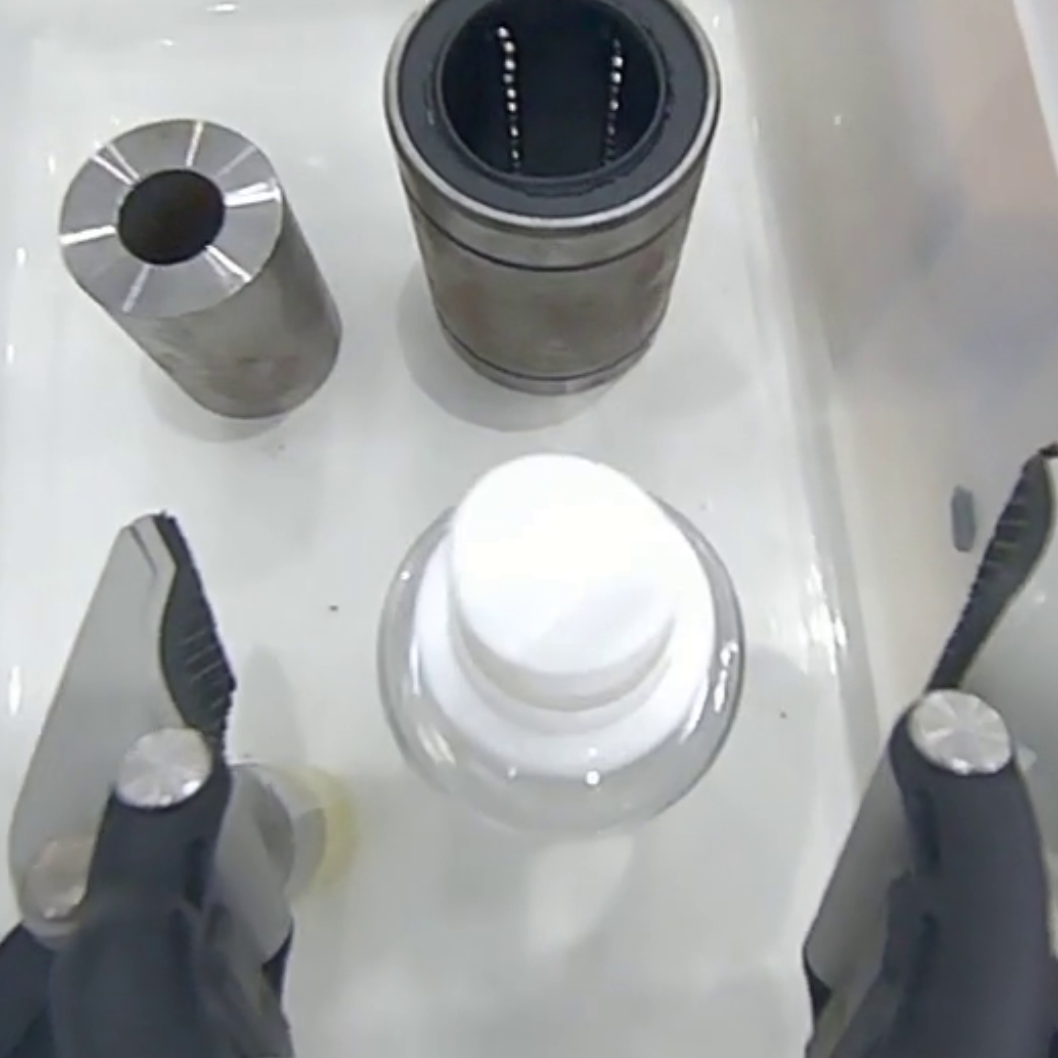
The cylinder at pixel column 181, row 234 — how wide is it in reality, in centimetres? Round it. Approximately 4 cm.
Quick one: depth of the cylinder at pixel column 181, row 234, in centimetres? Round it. Somewhere near 17 cm.
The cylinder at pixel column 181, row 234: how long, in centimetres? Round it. Best guess, 6 cm.
